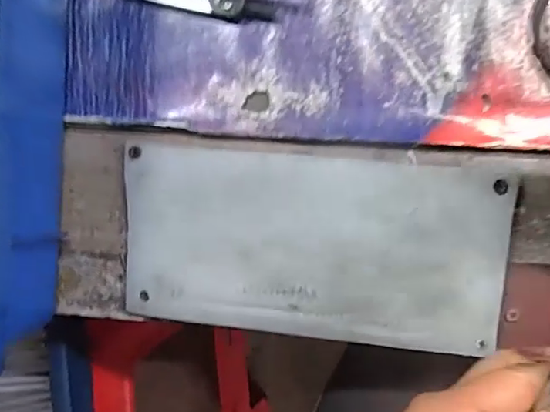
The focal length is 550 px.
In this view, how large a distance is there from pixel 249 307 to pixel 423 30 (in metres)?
0.169

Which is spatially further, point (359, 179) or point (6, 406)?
point (6, 406)

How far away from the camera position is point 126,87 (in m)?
0.312

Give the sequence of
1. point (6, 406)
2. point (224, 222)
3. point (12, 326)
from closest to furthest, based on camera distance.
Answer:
1. point (12, 326)
2. point (224, 222)
3. point (6, 406)

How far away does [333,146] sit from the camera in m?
0.292

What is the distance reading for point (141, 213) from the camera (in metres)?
0.306

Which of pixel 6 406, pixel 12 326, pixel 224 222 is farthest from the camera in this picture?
pixel 6 406

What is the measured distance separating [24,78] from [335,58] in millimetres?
148

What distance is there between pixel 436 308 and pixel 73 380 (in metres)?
0.315

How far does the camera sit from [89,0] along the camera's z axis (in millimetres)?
312

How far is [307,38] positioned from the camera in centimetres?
29.0

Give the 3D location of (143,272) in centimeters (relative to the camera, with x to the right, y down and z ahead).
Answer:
(-7.1, 3.7, 30.7)

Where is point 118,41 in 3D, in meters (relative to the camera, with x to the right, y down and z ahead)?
(-0.083, -0.087, 0.312)

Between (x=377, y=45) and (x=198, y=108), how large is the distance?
9.9 centimetres

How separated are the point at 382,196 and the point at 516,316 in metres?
0.092

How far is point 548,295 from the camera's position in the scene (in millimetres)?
268

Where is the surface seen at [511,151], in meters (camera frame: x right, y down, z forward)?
(0.119, -0.027, 0.269)

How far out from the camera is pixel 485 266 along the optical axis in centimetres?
26.9

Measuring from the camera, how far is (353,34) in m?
0.285

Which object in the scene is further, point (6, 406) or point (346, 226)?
point (6, 406)

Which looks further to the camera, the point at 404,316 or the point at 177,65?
the point at 177,65

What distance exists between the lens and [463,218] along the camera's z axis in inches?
10.65

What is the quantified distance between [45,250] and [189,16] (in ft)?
0.473
